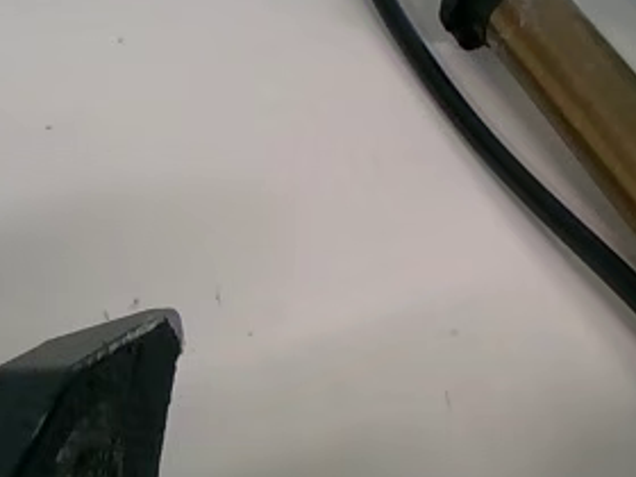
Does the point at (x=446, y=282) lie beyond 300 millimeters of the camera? No
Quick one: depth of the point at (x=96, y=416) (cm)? 8.0 centimeters
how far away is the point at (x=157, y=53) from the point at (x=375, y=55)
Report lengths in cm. 6.2 centimeters
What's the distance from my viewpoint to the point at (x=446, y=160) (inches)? 9.4 inches
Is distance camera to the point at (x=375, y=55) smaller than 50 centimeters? Yes
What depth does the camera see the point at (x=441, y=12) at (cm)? 27.1 centimeters
